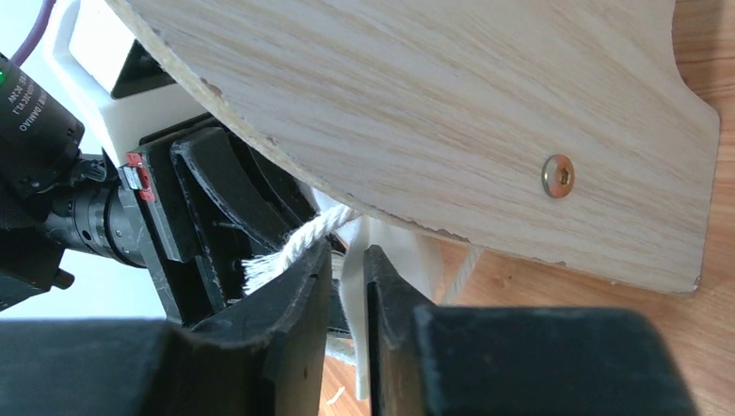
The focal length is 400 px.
From the viewpoint of this photo, the surface at (54,378) is 3.1 cm away.
The vector from the surface at (431,209) to the surface at (679,39) has a length of 17.9 cm.
The surface at (431,209) lies at roughly 9.0 cm from the camera.
The surface at (726,391) is at a depth of 14.6 cm.
